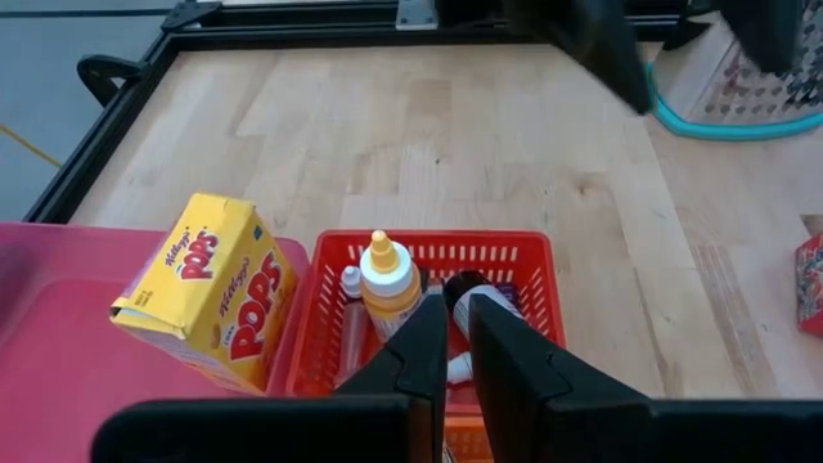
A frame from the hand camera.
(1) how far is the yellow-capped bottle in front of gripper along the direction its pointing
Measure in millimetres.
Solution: 96
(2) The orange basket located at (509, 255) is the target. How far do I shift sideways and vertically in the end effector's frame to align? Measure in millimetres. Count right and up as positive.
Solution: (54, -54)
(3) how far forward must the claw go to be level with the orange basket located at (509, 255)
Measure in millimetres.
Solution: 166
